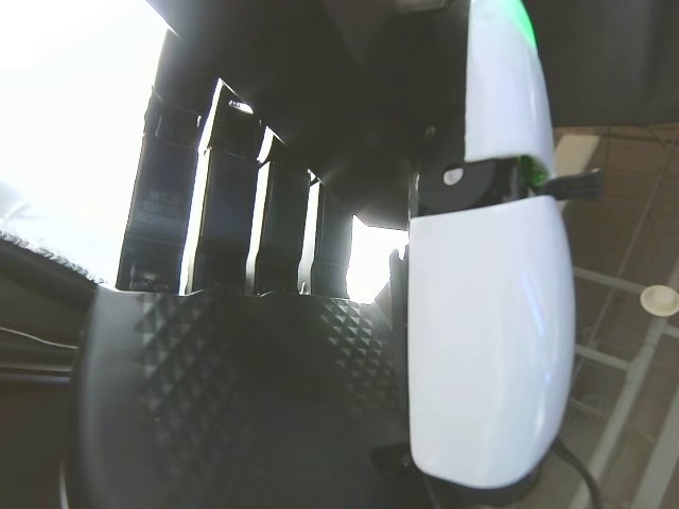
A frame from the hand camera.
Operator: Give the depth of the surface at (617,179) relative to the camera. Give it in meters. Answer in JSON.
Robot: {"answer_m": 2.396}
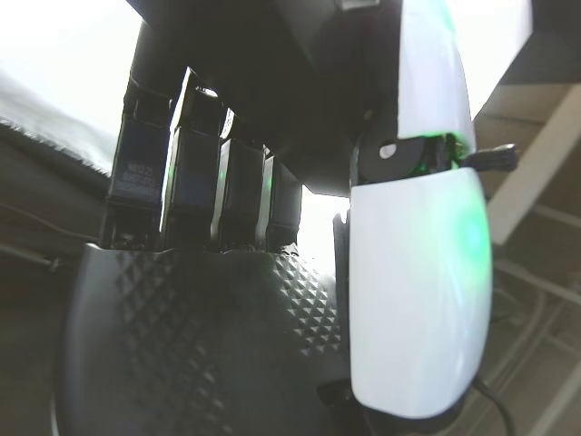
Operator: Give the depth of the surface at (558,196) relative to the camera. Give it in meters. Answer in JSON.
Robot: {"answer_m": 2.080}
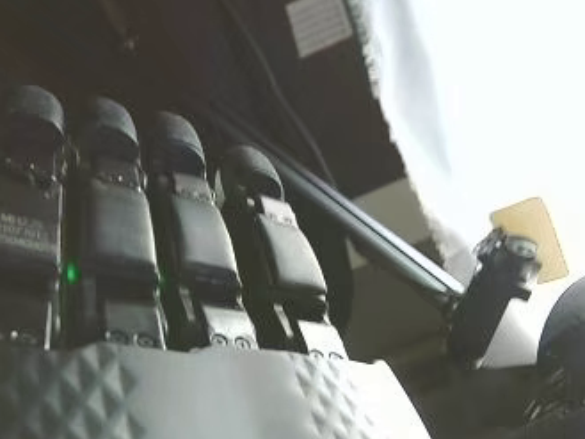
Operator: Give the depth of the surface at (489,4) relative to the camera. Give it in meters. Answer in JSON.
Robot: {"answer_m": 0.525}
